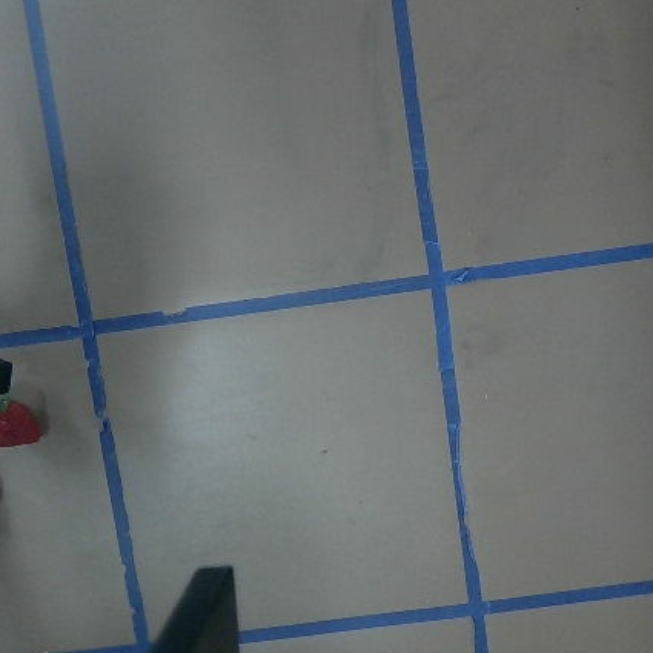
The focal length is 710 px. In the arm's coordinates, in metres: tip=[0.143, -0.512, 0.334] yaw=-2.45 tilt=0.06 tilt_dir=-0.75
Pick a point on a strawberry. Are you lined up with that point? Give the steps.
Strawberry: at (17, 427)
Where the gripper would land: (421, 385)
Offset right in the image ≈ -0.274 m
Offset up in the image ≈ -0.021 m
Image right, in the arm's axes = (cos(yaw), sin(yaw)) = (cos(-2.45), sin(-2.45)) = (-0.770, -0.638)
Image up, in the arm's axes = (-sin(yaw), cos(yaw)) = (0.638, -0.770)
Move = offset right * image right + offset up * image up = -0.274 * (-0.770, -0.638) + (-0.021) * (0.638, -0.770) = (0.198, 0.191) m
Target = tip + move = (0.143, -0.512) + (0.198, 0.191) = (0.341, -0.321) m
Length of the move = sqrt(0.198^2 + 0.191^2) = 0.275 m
Lined up (within 0.02 m)? 0.275 >= 0.02, so no
